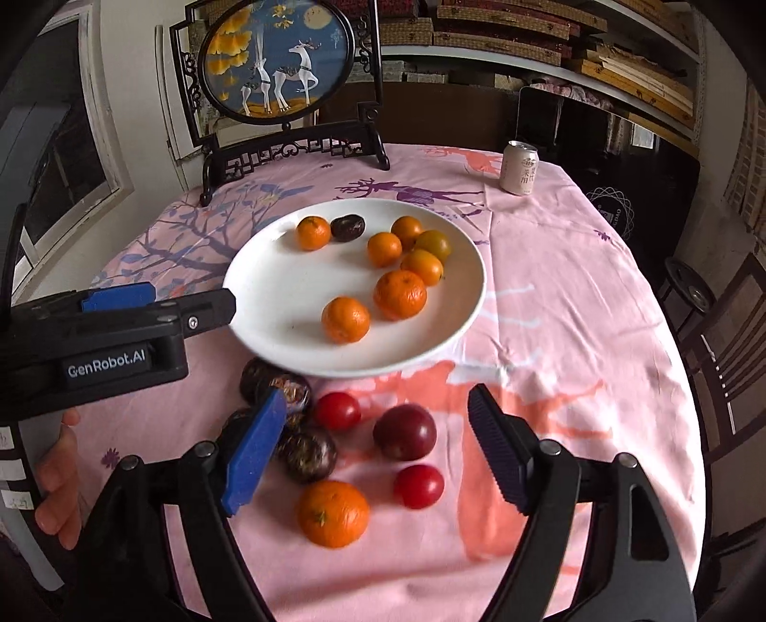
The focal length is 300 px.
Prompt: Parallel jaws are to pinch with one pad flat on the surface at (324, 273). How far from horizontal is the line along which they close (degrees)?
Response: 88°

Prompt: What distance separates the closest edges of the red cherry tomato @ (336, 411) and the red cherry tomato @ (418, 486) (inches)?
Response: 1.9 inches

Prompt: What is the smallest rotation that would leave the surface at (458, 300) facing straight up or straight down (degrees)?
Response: 35°

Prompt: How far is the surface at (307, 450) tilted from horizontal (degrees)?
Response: 9°

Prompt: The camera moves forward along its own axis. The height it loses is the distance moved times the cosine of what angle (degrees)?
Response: 42°

